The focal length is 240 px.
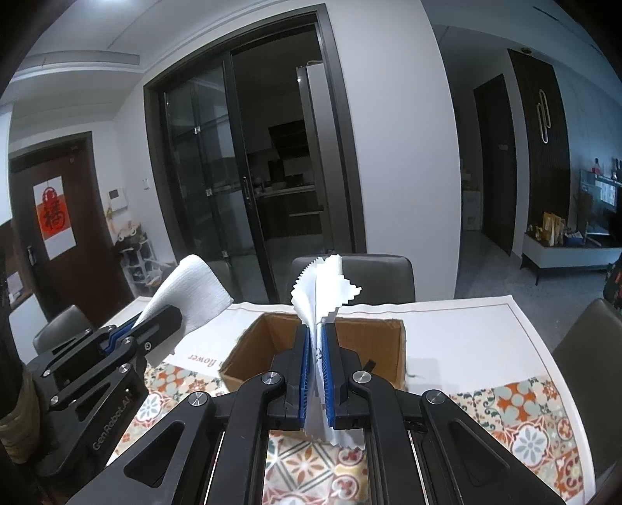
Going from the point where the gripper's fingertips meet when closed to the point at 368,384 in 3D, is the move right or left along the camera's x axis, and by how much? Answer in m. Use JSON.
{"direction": "right", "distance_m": 0.017}

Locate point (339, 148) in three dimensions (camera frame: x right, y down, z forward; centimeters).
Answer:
(14.6, -68.2, 124.9)

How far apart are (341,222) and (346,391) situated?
4.904ft

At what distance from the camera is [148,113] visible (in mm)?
1279

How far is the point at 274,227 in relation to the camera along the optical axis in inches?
140.06

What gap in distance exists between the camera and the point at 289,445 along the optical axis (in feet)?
0.983

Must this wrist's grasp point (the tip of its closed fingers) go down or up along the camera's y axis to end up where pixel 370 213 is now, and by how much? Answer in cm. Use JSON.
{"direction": "up", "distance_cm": 34.6}

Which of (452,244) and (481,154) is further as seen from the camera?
(481,154)

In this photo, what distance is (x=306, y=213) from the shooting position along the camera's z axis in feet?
10.978

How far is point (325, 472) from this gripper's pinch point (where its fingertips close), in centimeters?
28.2

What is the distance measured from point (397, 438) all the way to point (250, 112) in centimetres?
393.5

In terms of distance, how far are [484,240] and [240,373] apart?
3.302m

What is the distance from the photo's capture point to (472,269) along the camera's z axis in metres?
2.027

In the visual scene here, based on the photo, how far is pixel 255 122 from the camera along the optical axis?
306.3cm

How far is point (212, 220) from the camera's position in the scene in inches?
67.12

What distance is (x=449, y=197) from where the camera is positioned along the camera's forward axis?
1154 mm

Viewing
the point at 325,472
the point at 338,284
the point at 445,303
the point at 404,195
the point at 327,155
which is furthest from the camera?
the point at 327,155

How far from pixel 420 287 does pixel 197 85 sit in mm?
2166

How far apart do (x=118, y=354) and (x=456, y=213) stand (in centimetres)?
146.9

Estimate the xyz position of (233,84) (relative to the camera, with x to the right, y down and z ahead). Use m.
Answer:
(-0.548, -1.239, 1.202)

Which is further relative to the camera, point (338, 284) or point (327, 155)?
point (327, 155)

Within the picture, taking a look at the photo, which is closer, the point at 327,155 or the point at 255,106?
the point at 327,155

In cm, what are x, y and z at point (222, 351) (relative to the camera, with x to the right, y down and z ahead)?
(-22.5, 20.5, 52.9)

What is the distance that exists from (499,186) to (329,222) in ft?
7.643

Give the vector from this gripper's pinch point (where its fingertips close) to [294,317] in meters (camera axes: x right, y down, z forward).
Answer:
(-0.034, 0.044, 0.249)

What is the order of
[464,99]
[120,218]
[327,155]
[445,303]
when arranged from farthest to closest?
[464,99] > [120,218] > [327,155] > [445,303]

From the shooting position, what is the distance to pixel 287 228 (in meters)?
3.514
